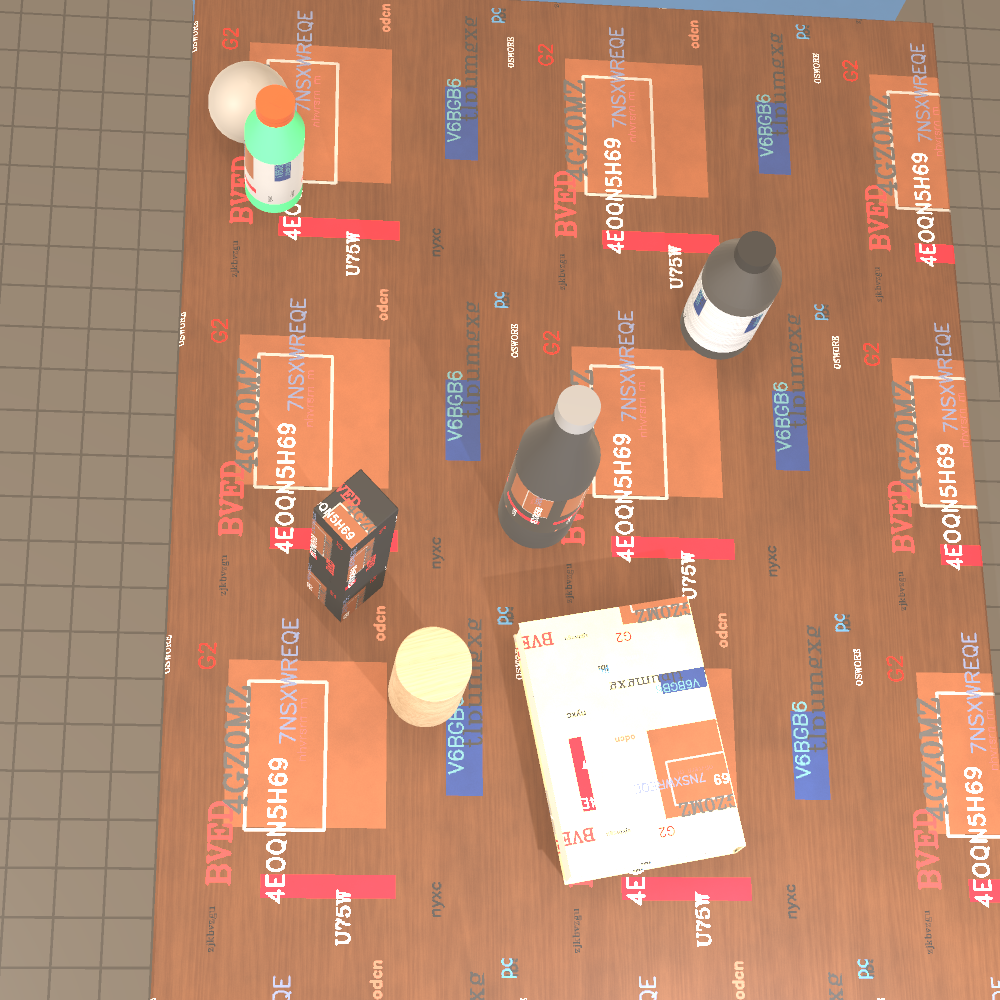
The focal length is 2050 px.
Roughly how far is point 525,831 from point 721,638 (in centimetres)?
21.9

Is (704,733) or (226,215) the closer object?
(704,733)

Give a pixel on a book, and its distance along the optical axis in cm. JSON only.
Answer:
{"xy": [627, 740], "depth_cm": 153.3}

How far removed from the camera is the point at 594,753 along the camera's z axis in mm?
1527

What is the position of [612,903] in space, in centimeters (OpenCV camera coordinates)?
(8.4, 30.1, 152.7)

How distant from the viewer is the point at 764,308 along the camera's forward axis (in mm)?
1599

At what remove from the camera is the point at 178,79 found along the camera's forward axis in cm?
256.8

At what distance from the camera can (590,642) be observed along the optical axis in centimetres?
155.5

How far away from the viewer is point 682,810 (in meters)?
1.520

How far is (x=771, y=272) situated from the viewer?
157.9cm

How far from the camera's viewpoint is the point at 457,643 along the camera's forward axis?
1490 mm

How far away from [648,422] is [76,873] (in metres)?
0.948

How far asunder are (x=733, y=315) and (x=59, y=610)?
3.400 ft

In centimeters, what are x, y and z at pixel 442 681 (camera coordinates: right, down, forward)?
(-4.2, 13.1, 147.9)

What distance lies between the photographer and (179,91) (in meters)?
2.563

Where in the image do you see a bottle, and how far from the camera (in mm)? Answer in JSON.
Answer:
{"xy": [731, 296], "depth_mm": 1582}

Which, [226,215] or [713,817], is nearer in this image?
[713,817]

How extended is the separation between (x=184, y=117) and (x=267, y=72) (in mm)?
932
